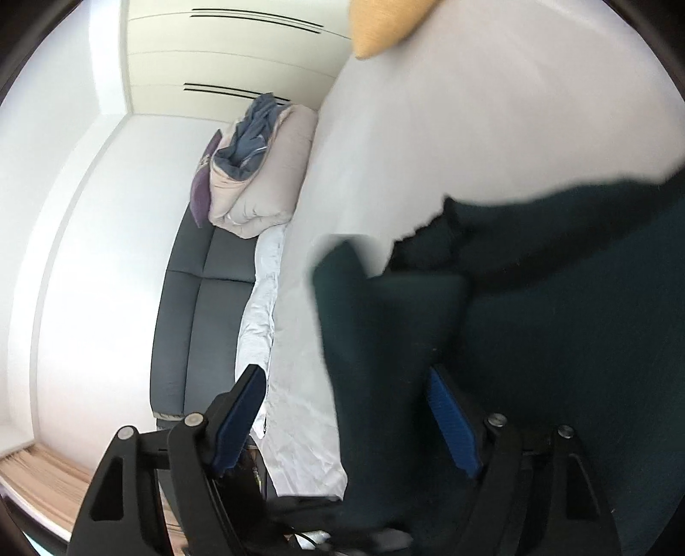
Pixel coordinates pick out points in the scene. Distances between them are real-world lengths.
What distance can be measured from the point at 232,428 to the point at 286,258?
1038 mm

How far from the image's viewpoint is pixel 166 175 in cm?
165.4

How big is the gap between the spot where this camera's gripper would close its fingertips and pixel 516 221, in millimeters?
134

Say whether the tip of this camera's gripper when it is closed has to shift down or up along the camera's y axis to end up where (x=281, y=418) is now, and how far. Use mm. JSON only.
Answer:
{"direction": "down", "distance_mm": 331}

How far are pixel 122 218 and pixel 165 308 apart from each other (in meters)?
0.94

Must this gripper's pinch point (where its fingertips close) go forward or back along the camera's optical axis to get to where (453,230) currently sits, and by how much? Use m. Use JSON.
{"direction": "forward", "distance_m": 0.057}

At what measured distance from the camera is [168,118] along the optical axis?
1.69 meters

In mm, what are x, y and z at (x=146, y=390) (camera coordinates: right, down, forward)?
(-1371, 655, 1368)

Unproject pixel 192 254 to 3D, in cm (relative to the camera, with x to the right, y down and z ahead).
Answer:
(-96.1, -26.7, 147.5)

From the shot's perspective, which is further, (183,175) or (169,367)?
(183,175)

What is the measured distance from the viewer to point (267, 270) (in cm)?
124.1

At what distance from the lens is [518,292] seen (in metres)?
0.13

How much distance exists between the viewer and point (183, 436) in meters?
0.06

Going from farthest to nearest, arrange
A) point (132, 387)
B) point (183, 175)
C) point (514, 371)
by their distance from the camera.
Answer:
point (183, 175) → point (132, 387) → point (514, 371)

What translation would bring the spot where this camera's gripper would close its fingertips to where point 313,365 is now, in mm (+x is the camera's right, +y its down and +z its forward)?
(-63, 105, 401)

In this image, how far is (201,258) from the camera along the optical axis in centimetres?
149.3

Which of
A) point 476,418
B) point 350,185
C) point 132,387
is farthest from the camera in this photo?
point 132,387

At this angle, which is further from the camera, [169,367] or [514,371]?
[169,367]

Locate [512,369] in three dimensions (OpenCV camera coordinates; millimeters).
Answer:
(91, 40, 118)

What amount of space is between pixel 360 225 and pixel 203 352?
136.3 centimetres

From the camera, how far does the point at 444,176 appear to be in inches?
9.18

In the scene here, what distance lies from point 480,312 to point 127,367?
2063 millimetres

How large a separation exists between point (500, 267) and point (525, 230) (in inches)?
1.14

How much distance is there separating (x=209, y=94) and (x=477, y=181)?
2556mm

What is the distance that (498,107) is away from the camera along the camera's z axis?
0.518ft

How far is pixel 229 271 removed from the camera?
1.53 meters

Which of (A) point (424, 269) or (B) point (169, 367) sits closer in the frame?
(A) point (424, 269)
